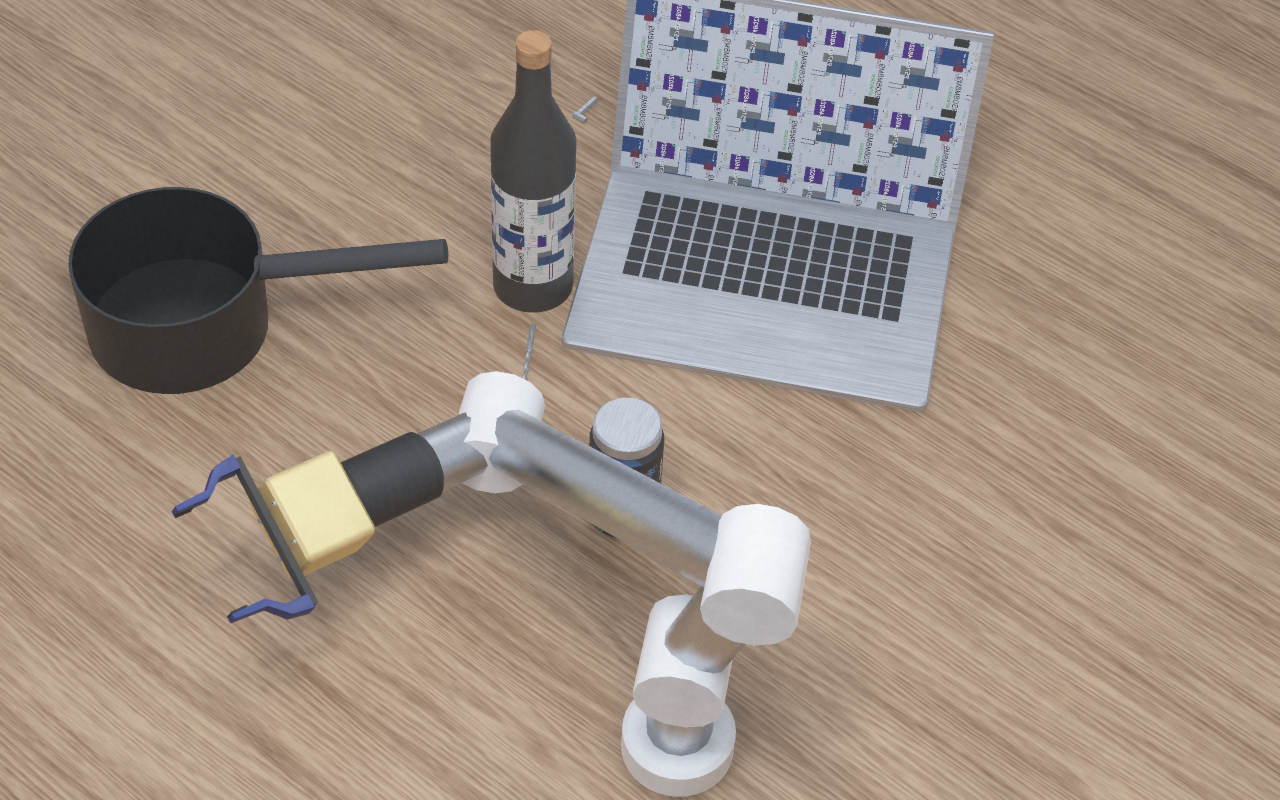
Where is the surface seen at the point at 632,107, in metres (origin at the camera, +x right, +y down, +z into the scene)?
(-0.007, -0.281, 2.168)

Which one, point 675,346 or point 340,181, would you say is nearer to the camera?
point 675,346

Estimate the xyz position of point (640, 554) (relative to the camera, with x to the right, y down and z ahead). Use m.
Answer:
(0.000, 0.133, 1.938)

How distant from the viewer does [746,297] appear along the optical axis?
211.4 cm

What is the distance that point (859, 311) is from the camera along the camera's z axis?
83.01 inches

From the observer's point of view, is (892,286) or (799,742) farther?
(892,286)

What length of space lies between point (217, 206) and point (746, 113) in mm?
505

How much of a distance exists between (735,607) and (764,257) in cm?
63.1

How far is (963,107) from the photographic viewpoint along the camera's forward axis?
210.5 centimetres

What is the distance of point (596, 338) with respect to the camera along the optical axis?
2.075 meters

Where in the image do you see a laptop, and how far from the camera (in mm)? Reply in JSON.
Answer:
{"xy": [782, 195], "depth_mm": 2192}

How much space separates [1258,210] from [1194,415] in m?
0.284

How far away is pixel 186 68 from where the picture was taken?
2.300m

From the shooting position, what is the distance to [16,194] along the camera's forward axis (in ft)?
7.148

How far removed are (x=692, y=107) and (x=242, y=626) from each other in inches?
26.21

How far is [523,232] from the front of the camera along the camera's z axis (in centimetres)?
202.5

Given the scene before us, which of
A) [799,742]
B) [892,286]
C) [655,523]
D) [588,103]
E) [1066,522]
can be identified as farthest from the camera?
[588,103]

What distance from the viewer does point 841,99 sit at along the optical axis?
2.124 meters
